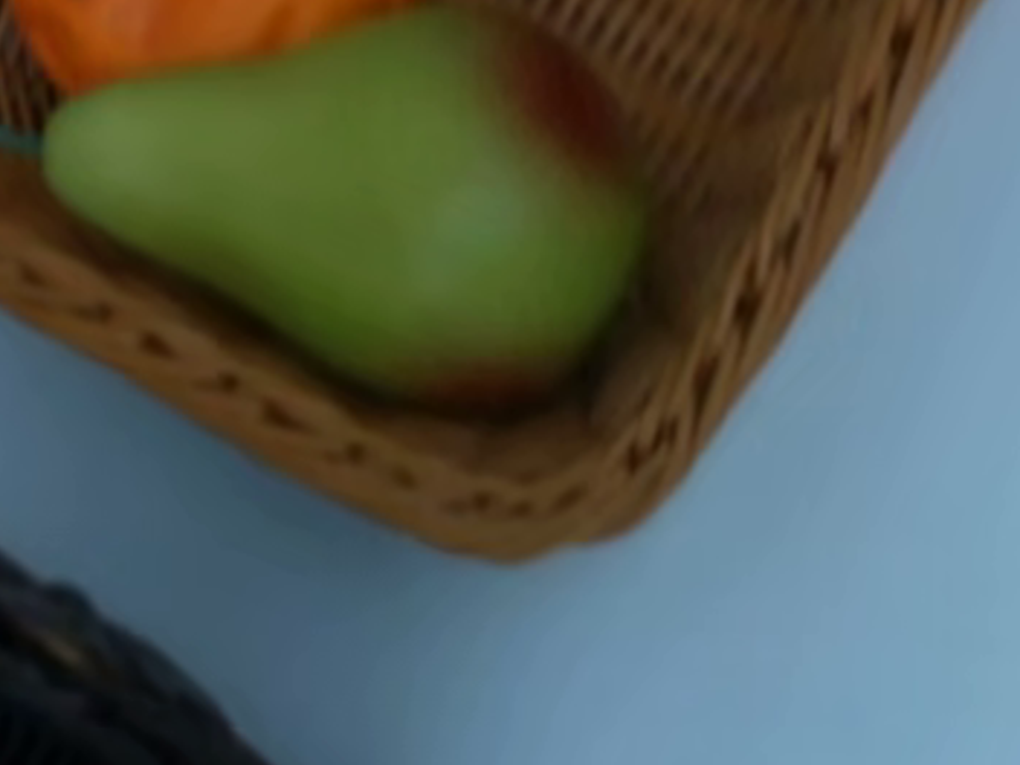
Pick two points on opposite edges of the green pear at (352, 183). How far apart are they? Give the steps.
Real span ≈ 6.4 cm
Edge pixels: (268, 323), (457, 10)
Span in pixels = √((457 − 268)² + (323 − 10)²) = 366 px
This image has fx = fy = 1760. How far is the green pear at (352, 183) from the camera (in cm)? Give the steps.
Depth = focal length × real span ÷ span in pixels = 1760 × 6.4 ÷ 366 = 30.8 cm
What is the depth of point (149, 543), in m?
0.361
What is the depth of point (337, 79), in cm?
29.9
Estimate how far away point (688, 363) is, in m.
0.288
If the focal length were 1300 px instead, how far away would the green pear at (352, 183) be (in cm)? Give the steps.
Depth = focal length × real span ÷ span in pixels = 1300 × 6.4 ÷ 366 = 22.7 cm
